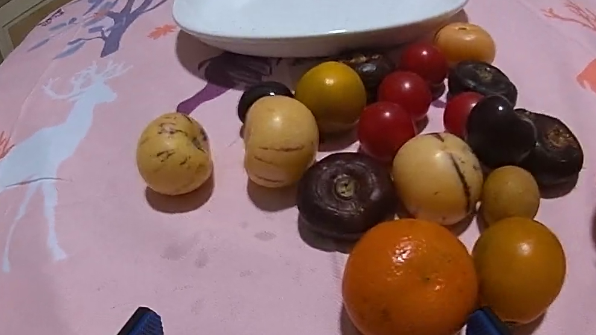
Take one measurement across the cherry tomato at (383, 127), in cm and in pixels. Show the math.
True size ≈ 2.8 cm
Endpoints: (363, 149), (402, 107)
Size in pixels = √((402 - 363)² + (149 - 107)²) = 57 px
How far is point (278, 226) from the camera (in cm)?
16.7
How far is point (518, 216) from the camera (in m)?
0.135
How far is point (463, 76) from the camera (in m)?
0.188
